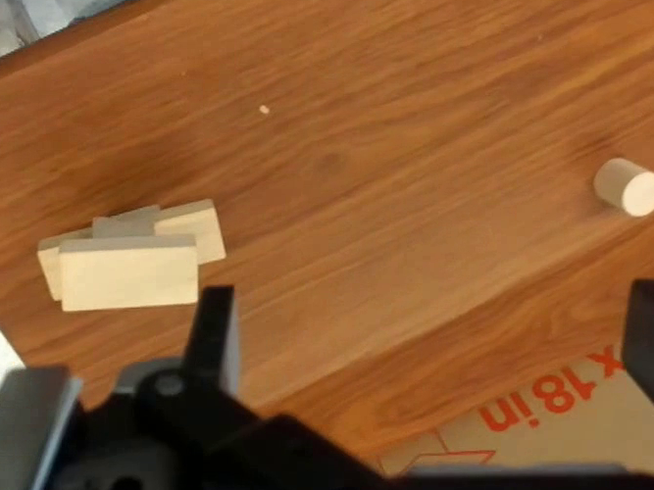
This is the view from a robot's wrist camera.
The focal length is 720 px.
how far is it the surface at <397, 221> to the surface at <465, 322>
Options: 19.2 cm | 9.1 cm
9.1 cm
which one is more distant the surface at <343, 55> or the surface at <45, 16>
Options: the surface at <343, 55> | the surface at <45, 16>
the surface at <45, 16>
In the actual world, the surface at <343, 55> is how far from the surface at <625, 226>?
Options: 13.0 cm | 22.4 cm
22.4 cm
Looking at this photo, is the surface at <109, 177> or the surface at <465, 322> farther from where the picture was taken?
Options: the surface at <465, 322> | the surface at <109, 177>
the surface at <465, 322>
Estimate the distance between the camera and the surface at <311, 124>.
Options: 19.3 cm | 39.3 cm
39.3 cm
distance camera the surface at <625, 226>
Options: 137.0 cm | 80.4 cm | 233.5 cm | 47.1 cm
47.1 cm
